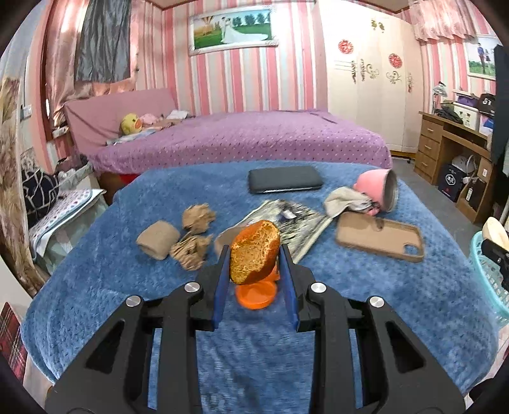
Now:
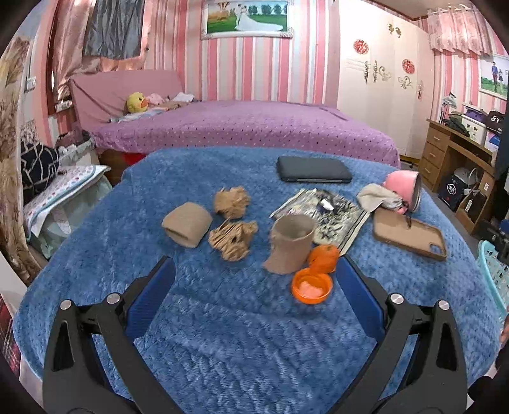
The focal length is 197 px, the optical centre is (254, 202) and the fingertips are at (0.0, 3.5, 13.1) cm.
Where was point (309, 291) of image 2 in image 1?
[254, 297]
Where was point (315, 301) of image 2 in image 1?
[257, 306]
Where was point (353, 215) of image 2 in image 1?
[311, 222]
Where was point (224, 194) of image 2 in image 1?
[189, 211]
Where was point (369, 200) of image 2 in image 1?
[336, 204]
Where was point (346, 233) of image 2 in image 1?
[301, 241]
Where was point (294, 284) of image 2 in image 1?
[240, 290]
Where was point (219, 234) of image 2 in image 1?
[178, 247]
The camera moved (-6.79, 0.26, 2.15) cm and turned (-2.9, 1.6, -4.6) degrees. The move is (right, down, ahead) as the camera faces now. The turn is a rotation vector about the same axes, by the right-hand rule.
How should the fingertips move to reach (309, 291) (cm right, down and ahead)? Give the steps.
In image 1: (254, 297)
Lens distortion: too large to triangulate
Depth by eye ≈ 17.7 cm
Right of the camera ≈ 5.5 cm
Down from the camera ≈ 8.8 cm
From the fingertips = (right, down, depth) − fingertips = (5.5, 8.8, 17.7) − (0.0, 3.5, 13.1) = (5.5, 5.3, 4.6) cm
Between the fingers? no
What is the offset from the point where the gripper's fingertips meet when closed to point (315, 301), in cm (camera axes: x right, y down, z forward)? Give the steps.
In image 1: (257, 306)
Lens distortion: too large to triangulate
Depth by eye ≈ 16.3 cm
Right of the camera ≈ 5.8 cm
Down from the camera ≈ 9.3 cm
From the fingertips = (right, down, depth) − fingertips = (5.8, 9.3, 16.3) − (0.0, 3.5, 13.1) = (5.8, 5.8, 3.2) cm
Between the fingers? no
